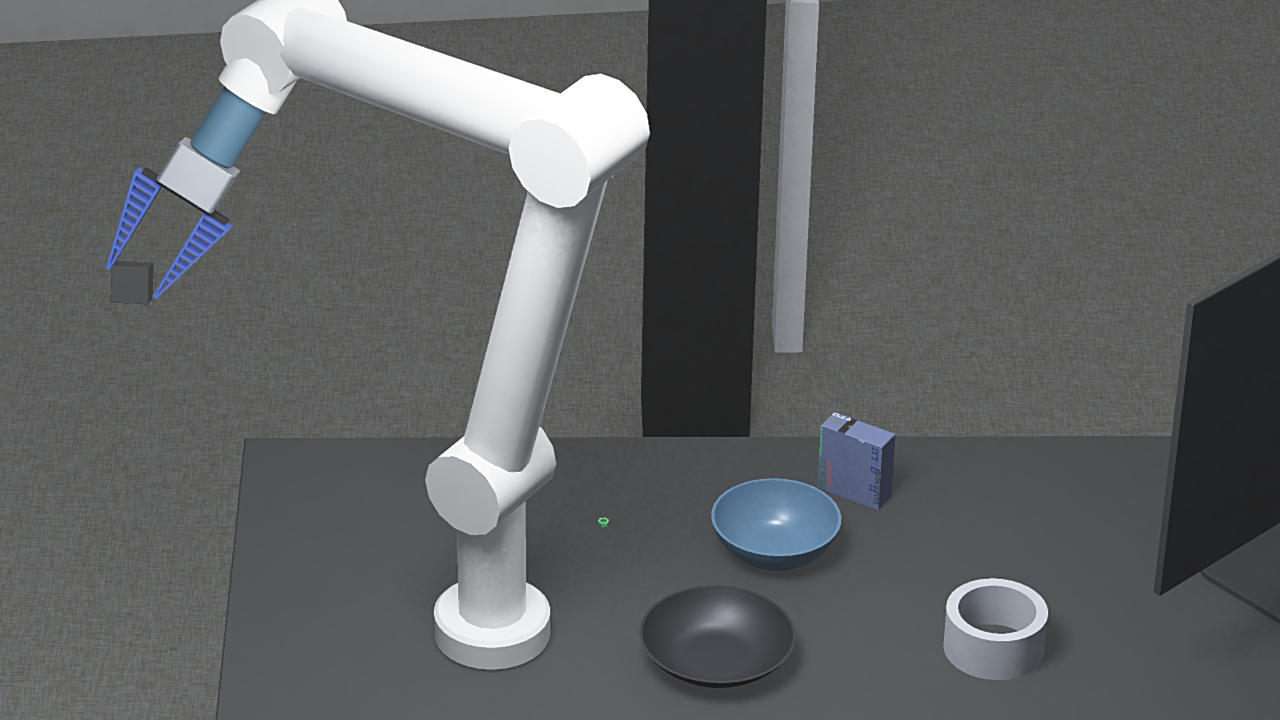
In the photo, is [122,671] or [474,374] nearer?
[122,671]

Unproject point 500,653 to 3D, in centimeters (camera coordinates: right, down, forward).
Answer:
(-13.4, 28.2, 365.8)

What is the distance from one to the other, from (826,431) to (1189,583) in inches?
15.64

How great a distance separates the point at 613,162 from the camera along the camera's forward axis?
130.39 inches

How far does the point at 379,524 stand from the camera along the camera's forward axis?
3.864 meters

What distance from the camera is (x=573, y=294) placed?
135.28 inches

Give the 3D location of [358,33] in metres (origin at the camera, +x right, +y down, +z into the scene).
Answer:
(-0.266, -0.309, 3.598)

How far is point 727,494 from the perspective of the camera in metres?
3.845

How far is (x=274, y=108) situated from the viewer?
12.229 feet

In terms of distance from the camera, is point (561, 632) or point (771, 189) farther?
point (771, 189)

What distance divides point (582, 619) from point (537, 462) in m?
0.221

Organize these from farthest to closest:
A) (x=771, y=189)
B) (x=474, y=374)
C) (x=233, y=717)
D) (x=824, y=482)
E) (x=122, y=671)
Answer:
(x=771, y=189) → (x=474, y=374) → (x=122, y=671) → (x=824, y=482) → (x=233, y=717)

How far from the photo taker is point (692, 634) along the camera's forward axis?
371.7 cm

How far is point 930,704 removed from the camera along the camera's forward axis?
364.0cm

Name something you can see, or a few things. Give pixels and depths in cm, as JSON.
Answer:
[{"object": "bowl", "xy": [776, 523], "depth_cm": 386.4}, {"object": "cube", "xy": [132, 282], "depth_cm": 375.4}]

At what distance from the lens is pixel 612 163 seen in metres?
3.311

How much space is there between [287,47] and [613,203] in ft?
7.263

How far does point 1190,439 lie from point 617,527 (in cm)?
63.6
